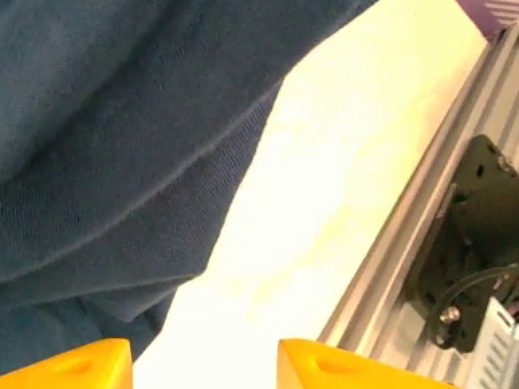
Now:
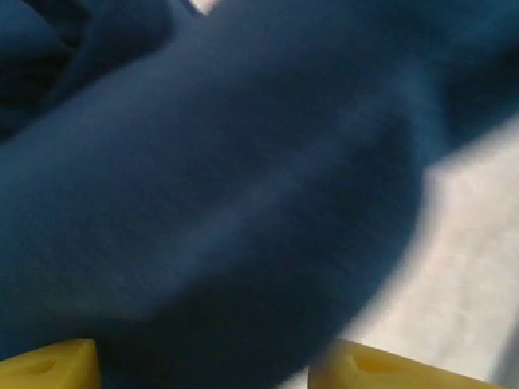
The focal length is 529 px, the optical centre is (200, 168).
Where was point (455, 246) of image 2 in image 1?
[340, 150]
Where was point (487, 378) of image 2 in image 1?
[368, 254]
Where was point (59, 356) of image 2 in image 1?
on the gripper
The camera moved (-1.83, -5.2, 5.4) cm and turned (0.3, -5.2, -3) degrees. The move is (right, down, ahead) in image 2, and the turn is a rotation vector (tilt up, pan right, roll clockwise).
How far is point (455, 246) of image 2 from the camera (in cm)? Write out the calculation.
Match in image 1: (340, 150)
Lens distortion: small
Corrected for the turn = (340, 150) rotated by (-0.3, 5.2, 3) degrees = (393, 161)
Parallax in y = 161 − 246 = -85 px
Pixels from centre = 161 − 168 = -7 px
Depth = (focal length × move down − pixels from centre × move ahead) / parallax = (529 × (-5.2) − (-7) × 5.4) / (-85) = (-2750.8 − (-37.8)) / (-85) = -2713 / (-85) = 31.9 cm
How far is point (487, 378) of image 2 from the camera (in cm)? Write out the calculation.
Match in image 1: (368, 254)
Lens distortion: small
Corrected for the turn = (368, 254) rotated by (-0.3, 5.2, 3) degrees = (418, 270)
Parallax in y = 270 − 378 = -108 px
Pixels from centre = 270 − 168 = 102 px
Depth = (focal length × move down − pixels from centre × move ahead) / parallax = (529 × (-5.2) − 102 × 5.4) / (-108) = (-2750.8 − 550.8) / (-108) = -3301.6 / (-108) = 30.6 cm
